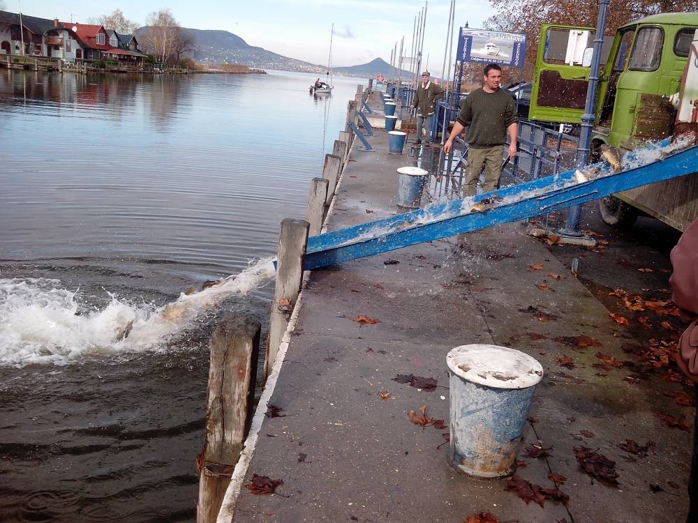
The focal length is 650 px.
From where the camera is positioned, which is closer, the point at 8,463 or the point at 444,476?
the point at 444,476

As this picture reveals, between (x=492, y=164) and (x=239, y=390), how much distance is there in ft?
23.8

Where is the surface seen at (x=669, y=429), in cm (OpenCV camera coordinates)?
(236, 123, 477)

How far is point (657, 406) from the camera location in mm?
5098

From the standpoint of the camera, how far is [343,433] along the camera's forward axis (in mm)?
4383

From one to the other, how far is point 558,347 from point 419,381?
169cm

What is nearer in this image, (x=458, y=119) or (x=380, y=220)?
(x=380, y=220)

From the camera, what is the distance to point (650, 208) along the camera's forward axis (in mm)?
9273

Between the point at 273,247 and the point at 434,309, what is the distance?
6.13m

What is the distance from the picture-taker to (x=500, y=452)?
390 cm

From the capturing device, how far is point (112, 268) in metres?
10.2

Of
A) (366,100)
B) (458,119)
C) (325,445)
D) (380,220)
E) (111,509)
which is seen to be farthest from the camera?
(366,100)

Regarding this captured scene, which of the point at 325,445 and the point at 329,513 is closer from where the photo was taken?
the point at 329,513

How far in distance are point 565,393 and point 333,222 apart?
571 cm

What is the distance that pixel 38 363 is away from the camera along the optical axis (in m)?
7.00

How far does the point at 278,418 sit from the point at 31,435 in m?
2.80

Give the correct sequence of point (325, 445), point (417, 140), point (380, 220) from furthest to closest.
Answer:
1. point (417, 140)
2. point (380, 220)
3. point (325, 445)

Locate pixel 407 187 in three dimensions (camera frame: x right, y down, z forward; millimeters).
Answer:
(1056, -1334, 11766)

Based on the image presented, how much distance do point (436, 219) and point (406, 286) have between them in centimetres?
96

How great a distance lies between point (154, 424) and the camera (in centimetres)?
622

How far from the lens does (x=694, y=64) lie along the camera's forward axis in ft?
25.9

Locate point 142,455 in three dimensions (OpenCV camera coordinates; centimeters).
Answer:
(-183, 173, 577)

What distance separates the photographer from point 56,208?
44.2 feet
